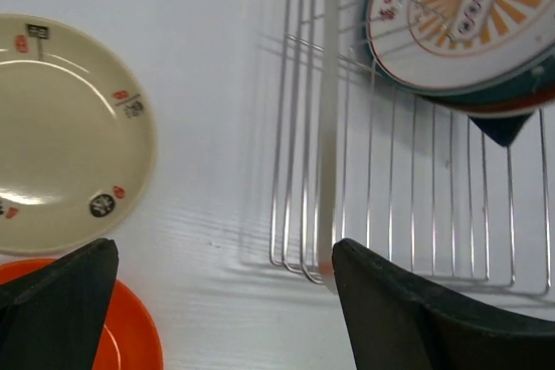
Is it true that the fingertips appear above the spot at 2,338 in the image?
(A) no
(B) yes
B
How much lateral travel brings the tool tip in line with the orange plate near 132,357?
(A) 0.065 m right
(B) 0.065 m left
B
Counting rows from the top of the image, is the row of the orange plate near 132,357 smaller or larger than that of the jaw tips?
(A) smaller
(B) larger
B
